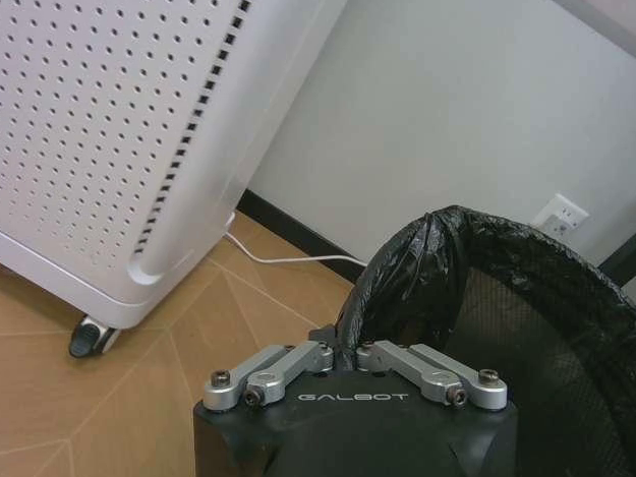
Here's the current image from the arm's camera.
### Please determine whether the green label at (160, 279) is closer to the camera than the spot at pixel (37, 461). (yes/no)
This photo doesn't show any green label.

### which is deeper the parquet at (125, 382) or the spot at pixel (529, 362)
The parquet at (125, 382)

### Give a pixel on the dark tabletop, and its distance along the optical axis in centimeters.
I can't tell, because I don't see any dark tabletop.

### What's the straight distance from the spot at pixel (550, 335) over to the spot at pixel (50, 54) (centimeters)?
About 46.8 cm

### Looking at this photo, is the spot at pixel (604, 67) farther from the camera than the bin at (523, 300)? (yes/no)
Yes

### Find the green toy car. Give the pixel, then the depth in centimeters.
I can't find the green toy car in this picture.

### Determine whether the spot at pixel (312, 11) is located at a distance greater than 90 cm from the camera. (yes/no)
No

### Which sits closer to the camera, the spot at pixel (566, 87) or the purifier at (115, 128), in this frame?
The purifier at (115, 128)

